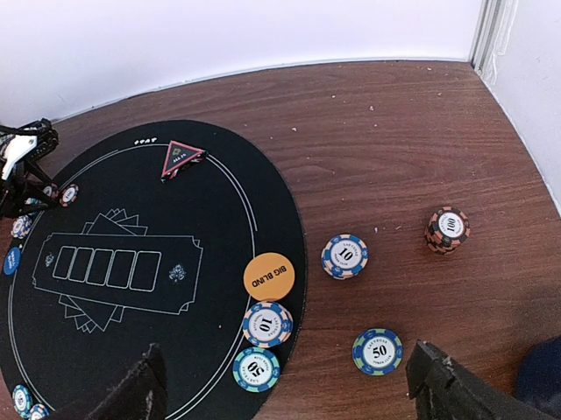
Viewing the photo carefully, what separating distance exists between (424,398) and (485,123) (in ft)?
1.319

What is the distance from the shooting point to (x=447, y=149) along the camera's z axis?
0.330 m

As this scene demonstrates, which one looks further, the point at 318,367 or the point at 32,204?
the point at 32,204

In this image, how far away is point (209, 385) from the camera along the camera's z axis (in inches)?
8.92

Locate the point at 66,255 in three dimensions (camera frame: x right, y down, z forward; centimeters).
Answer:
(-29.4, 6.4, 32.3)

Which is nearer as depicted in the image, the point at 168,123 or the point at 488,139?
the point at 488,139

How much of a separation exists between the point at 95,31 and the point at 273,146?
1.330 feet

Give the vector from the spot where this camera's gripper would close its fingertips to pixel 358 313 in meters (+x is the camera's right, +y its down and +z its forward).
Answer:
(0.064, 0.040, 0.156)

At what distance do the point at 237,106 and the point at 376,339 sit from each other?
36.0 centimetres

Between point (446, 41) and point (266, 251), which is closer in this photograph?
point (266, 251)

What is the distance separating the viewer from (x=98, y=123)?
0.473m

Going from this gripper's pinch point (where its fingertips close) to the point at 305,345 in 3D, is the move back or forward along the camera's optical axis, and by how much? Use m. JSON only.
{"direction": "forward", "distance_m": 0.147}

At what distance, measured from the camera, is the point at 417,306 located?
241mm

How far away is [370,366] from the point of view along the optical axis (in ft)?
0.689

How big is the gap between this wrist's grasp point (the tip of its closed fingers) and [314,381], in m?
0.161

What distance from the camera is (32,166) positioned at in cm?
33.2

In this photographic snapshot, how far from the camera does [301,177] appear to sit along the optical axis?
0.336 m

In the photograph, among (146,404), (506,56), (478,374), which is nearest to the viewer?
(146,404)

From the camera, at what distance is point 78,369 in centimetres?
24.0

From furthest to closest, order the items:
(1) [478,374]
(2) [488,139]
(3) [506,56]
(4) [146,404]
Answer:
(3) [506,56]
(2) [488,139]
(1) [478,374]
(4) [146,404]

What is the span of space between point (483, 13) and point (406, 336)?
1.764ft

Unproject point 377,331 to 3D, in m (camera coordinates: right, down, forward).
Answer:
(0.077, 0.103, 0.224)

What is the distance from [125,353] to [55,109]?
0.600m

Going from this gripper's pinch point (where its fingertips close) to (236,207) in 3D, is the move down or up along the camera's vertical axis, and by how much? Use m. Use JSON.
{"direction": "up", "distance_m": 0.054}

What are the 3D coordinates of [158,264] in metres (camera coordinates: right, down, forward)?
(-0.137, 0.062, 0.298)

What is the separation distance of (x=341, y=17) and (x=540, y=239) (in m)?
0.430

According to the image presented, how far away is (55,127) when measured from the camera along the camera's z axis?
0.512m
